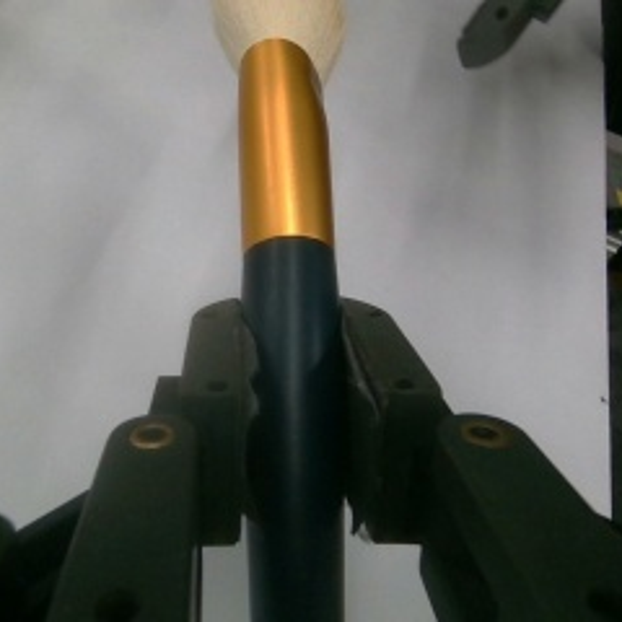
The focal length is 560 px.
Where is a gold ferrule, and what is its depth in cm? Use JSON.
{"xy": [283, 133], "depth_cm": 9.3}
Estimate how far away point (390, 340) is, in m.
0.081
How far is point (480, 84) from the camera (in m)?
0.281
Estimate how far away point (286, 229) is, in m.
0.087
